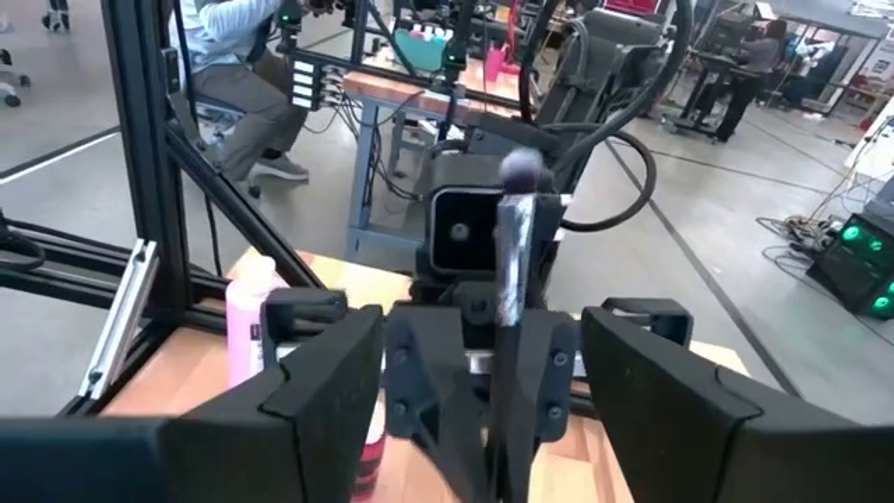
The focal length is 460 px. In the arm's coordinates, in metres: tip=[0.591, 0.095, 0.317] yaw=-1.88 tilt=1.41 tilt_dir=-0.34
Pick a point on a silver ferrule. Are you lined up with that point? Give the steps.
Silver ferrule: pixel (517, 204)
Going straight down, the gripper lands at: (489, 324)
Error right in the image ≈ 0.000 m
Error up in the image ≈ 0.004 m
Image right, in the arm's axes = (cos(yaw), sin(yaw)) = (cos(-1.88), sin(-1.88)) = (-0.304, -0.953)
Image up, in the arm's axes = (-sin(yaw), cos(yaw)) = (0.953, -0.304)
Move = error right · image right + error up · image up = 0.000 · (-0.304, -0.953) + 0.004 · (0.953, -0.304) = (0.004, -0.001) m
New position = tip + move = (0.591, 0.095) + (0.004, -0.001) = (0.595, 0.094) m
Length of the move = √(0.004² + (-0.001)²) = 0.004 m
Lined up (within 0.02 m)? 0.004 < 0.02, so yes
